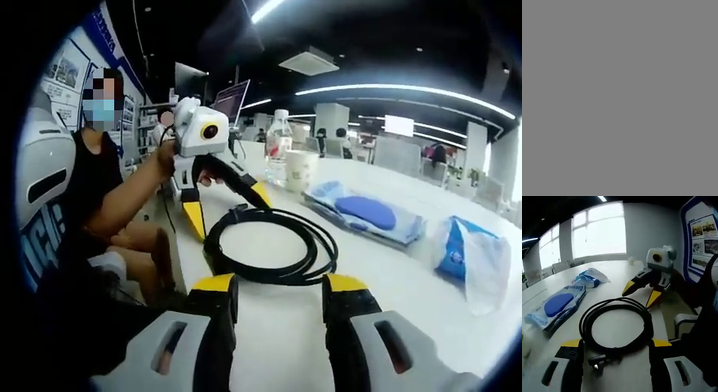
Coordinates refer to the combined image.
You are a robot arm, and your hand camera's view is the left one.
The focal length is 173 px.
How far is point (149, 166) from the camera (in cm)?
24.1
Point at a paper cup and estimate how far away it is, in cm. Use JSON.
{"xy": [299, 169], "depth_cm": 34.0}
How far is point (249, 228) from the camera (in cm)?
21.9
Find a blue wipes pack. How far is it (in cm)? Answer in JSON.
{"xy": [363, 214], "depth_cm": 24.5}
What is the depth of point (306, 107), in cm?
492.2
